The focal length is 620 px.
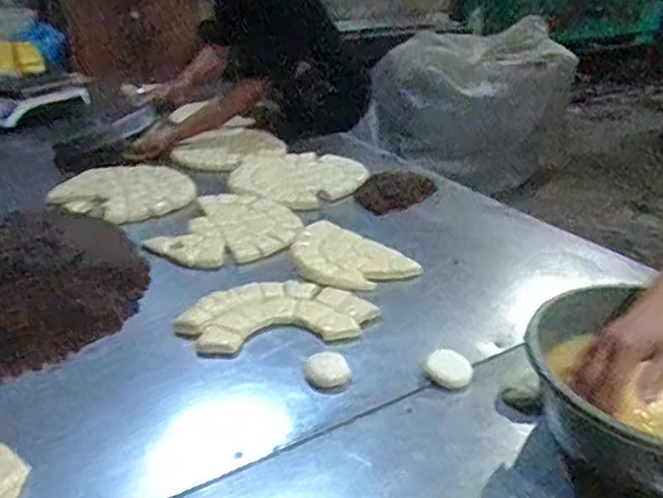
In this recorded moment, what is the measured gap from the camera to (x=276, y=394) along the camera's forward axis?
830 millimetres

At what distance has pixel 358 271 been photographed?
1.11m

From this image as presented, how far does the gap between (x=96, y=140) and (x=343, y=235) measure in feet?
2.70

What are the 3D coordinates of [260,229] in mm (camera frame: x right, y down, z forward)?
(-144, -40, 1266)

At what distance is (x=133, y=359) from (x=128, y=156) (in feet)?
3.10

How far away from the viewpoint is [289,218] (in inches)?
51.95

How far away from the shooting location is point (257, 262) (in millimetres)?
1207

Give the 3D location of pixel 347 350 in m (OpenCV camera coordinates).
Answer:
(0.024, 0.146, 0.898)

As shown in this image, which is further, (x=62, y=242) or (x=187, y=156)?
(x=187, y=156)

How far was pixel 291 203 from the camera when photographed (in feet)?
4.67

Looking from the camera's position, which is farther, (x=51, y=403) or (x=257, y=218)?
(x=257, y=218)

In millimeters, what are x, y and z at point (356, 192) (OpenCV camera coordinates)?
(59, -136, 1494)

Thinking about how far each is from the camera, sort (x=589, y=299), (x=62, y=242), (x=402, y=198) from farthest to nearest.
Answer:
(x=402, y=198)
(x=62, y=242)
(x=589, y=299)

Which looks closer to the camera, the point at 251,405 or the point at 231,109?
the point at 251,405

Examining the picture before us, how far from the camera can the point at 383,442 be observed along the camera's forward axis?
0.75 meters

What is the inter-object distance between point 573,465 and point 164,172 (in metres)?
1.21

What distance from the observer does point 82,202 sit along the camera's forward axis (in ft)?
4.70

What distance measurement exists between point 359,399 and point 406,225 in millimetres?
621

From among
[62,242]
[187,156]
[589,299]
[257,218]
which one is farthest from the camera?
[187,156]

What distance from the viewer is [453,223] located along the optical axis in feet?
4.44

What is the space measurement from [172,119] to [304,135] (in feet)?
2.01

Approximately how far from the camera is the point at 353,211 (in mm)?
1441

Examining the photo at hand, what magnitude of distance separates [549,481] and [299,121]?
1.84m
